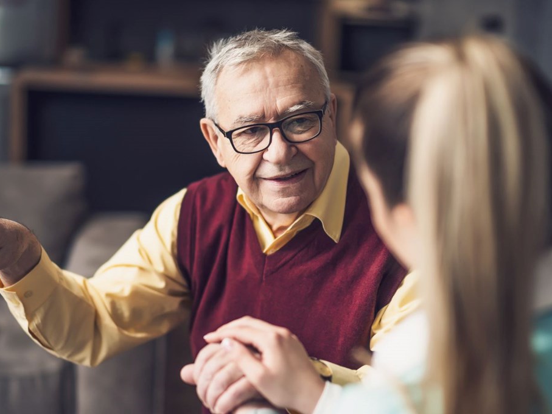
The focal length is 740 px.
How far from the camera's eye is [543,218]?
2.36ft

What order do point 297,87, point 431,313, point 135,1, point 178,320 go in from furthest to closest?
point 135,1
point 178,320
point 297,87
point 431,313

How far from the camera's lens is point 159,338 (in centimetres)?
192

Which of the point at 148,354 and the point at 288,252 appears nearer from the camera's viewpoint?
the point at 288,252

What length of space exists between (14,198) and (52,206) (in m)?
0.12

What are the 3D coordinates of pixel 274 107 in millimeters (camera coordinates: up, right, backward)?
(164, -3, -1224)

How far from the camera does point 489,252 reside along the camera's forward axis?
0.70 metres

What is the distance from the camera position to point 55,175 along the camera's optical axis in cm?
253

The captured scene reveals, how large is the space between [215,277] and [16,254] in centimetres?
35

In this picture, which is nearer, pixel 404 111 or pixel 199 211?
pixel 404 111

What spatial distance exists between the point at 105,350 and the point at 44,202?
3.96ft

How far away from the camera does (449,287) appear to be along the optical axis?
0.72 m

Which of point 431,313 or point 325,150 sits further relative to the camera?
point 325,150

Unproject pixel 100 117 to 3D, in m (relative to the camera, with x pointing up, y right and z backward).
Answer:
(0.52, -1.02, -4.32)

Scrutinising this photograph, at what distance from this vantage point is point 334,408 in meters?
0.81

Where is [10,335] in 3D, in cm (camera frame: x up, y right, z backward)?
(-36, -74, -209)

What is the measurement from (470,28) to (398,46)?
0.09 meters

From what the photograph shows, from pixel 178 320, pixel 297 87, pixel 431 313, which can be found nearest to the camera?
pixel 431 313

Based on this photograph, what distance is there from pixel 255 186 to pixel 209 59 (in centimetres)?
25

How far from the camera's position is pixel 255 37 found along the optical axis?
125cm

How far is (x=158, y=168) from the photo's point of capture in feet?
14.5

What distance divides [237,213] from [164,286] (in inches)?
7.9

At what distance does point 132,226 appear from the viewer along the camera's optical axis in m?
2.44
